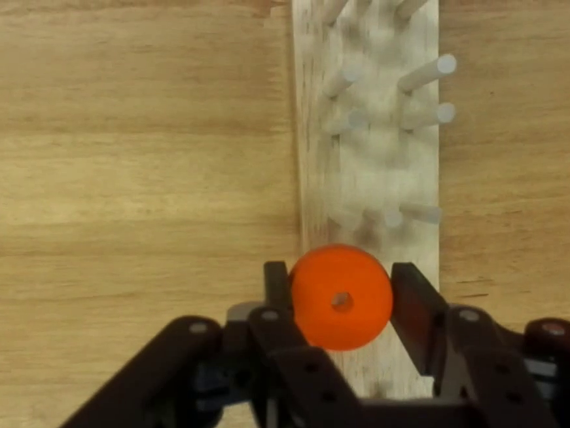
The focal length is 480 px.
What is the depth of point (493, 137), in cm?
19.6
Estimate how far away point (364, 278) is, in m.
0.158
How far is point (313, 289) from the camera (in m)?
0.159
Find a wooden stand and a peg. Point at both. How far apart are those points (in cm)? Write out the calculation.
Wooden stand: pixel (368, 166), depth ≈ 19.2 cm
Peg: pixel (431, 116), depth ≈ 17.3 cm
Gap across the image ≈ 2.4 cm
Depth gap = 19.2 − 17.3 = 1.9 cm
Straight-line distance = √(gap across the image² + depth gap²) = √(2.4² + 1.9²) = 3.1 cm
